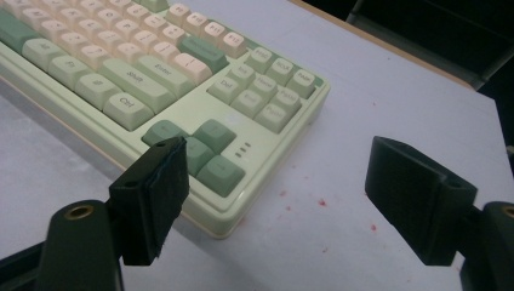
How wide should I open the fingers to get around the ctrl key at (x=125, y=109)?
[A] 2.3 centimetres [B] 1.3 centimetres
[A] 2.3 centimetres
Between the keyboard at (x=147, y=75) and the ctrl key at (x=125, y=109), what's the distance?
[A] 5.7 centimetres [B] 8.5 centimetres [C] 3.7 centimetres
[C] 3.7 centimetres
